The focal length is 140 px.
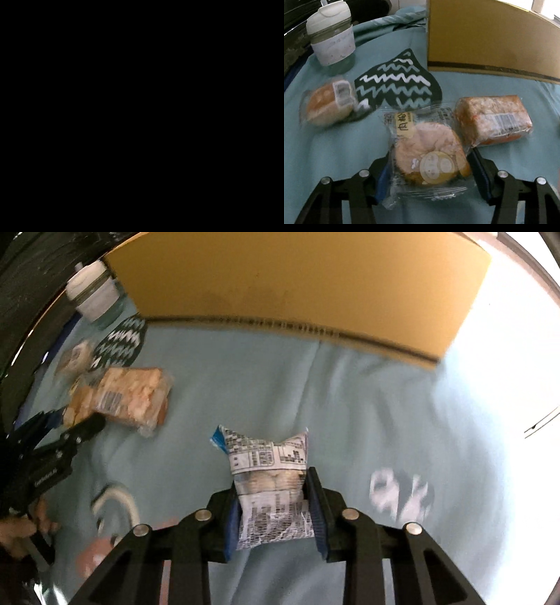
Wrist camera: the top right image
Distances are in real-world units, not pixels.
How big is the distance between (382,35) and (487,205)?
34.8 cm

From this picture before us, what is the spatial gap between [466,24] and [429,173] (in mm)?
165

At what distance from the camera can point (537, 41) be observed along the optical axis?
138 mm

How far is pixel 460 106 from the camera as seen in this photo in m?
0.125

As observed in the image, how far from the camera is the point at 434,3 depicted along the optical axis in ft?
0.401

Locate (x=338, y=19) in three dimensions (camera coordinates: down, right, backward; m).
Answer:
(-0.132, -0.124, -0.142)

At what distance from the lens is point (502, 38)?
14.8cm

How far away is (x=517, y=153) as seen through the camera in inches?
4.62

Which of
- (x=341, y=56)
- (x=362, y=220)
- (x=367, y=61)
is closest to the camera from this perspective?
(x=362, y=220)

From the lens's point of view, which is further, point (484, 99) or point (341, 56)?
point (341, 56)

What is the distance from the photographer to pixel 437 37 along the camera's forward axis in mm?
159

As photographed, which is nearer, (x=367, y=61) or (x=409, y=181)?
(x=409, y=181)

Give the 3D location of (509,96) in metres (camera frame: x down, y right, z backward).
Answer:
(-0.016, 0.093, -0.128)

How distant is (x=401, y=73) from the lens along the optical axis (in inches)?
7.76

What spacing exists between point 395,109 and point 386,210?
107 millimetres

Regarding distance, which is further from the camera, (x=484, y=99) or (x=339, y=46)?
(x=339, y=46)

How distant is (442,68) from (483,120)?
0.114 metres

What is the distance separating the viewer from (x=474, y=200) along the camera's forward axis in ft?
0.306

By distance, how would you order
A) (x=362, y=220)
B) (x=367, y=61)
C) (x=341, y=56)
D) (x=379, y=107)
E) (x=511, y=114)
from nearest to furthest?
(x=362, y=220) < (x=511, y=114) < (x=379, y=107) < (x=341, y=56) < (x=367, y=61)

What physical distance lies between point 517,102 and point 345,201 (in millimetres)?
195

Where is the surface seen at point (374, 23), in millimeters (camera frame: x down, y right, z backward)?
(-200, -111, -259)

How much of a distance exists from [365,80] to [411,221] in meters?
0.186

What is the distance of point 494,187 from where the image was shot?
0.063 meters
